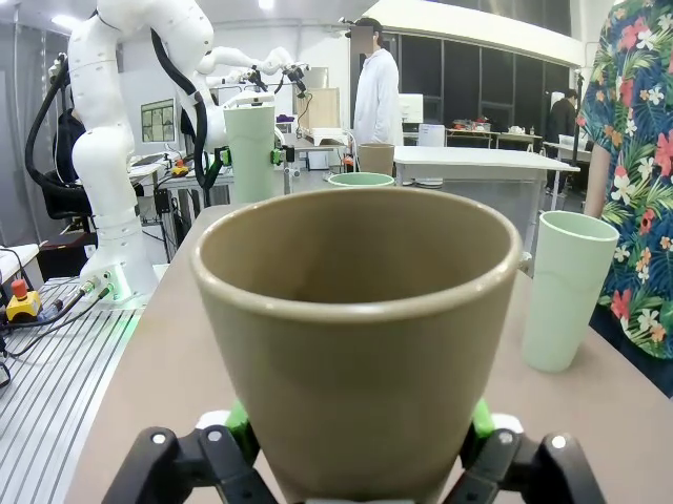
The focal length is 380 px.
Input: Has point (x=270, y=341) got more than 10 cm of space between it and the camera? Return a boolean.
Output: False
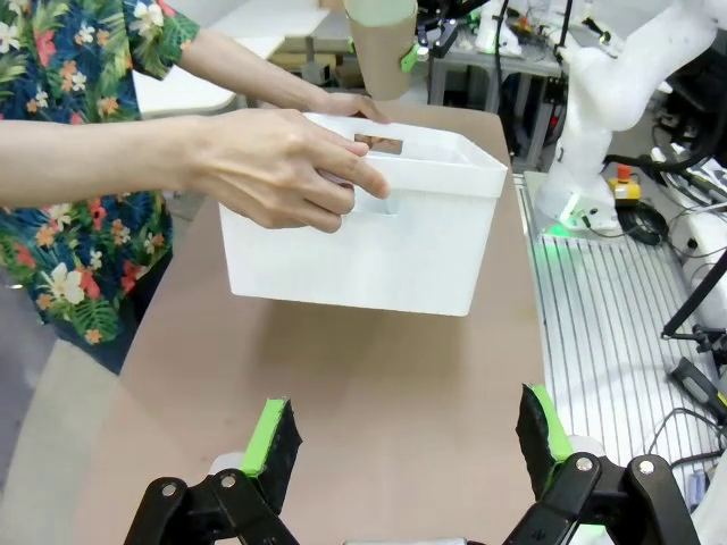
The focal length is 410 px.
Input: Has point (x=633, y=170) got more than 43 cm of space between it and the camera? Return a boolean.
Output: True
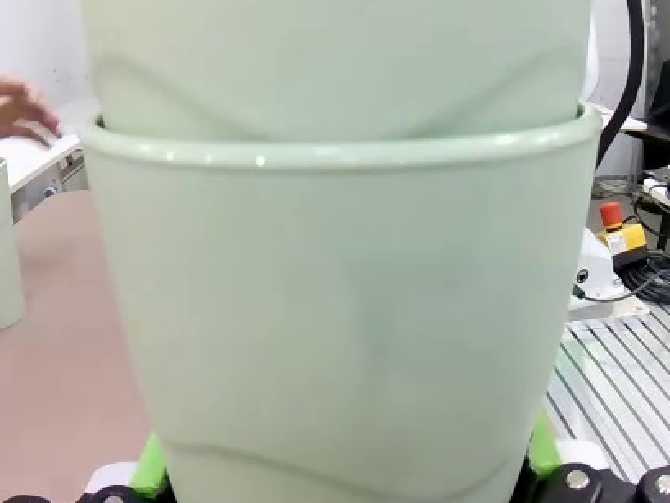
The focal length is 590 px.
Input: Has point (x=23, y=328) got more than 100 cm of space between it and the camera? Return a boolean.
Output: False
